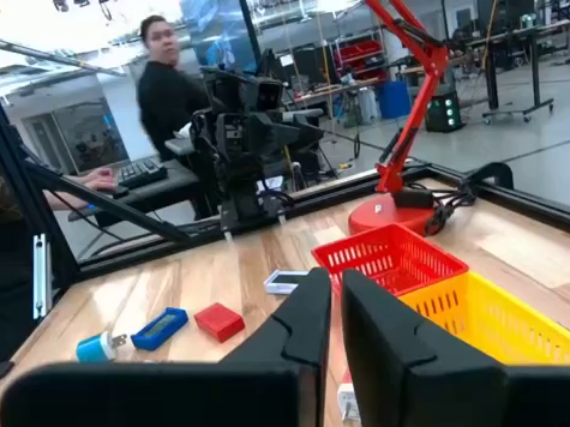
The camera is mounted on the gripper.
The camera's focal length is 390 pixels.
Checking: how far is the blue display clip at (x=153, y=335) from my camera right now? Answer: 45.6 cm
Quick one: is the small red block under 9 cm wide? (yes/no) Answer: yes
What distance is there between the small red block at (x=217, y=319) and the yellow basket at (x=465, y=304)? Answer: 27.0 cm
